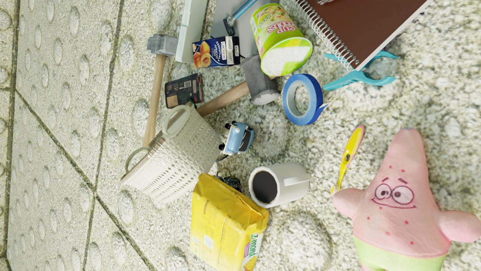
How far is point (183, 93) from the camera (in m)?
0.903
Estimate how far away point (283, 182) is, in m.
0.601
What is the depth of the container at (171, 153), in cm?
78.3
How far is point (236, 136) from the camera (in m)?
0.666
